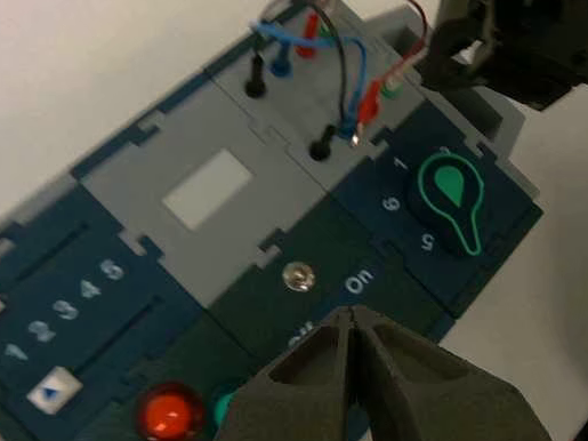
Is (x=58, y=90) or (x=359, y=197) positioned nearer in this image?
(x=359, y=197)

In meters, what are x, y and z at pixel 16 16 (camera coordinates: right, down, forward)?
(-0.213, -0.157, 0.396)

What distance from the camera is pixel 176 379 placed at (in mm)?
256

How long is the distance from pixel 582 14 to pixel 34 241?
27.1 cm

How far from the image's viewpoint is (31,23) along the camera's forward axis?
0.396m

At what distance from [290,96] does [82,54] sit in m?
0.188

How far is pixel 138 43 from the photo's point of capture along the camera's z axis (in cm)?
40.5

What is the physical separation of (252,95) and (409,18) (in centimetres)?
12.9

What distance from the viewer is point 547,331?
15.30 inches

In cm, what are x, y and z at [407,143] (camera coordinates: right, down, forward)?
(7.3, -5.0, 31.7)

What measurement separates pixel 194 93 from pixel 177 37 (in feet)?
0.437

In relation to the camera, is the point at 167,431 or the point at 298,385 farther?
the point at 167,431

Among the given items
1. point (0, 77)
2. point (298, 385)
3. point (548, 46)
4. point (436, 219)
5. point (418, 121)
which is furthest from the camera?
point (0, 77)

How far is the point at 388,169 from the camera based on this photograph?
0.310 metres

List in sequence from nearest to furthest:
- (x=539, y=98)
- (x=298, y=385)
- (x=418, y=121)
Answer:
1. (x=298, y=385)
2. (x=539, y=98)
3. (x=418, y=121)

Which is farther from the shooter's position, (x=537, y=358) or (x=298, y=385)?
(x=537, y=358)

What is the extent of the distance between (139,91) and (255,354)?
23.5 centimetres

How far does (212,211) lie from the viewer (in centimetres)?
28.6

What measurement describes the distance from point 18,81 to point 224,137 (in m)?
0.190

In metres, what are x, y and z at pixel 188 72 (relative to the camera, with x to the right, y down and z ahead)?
(-0.083, -0.118, 0.404)

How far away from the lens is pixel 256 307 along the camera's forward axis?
0.273 meters

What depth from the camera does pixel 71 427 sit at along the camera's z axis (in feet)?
0.793

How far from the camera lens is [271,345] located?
268mm
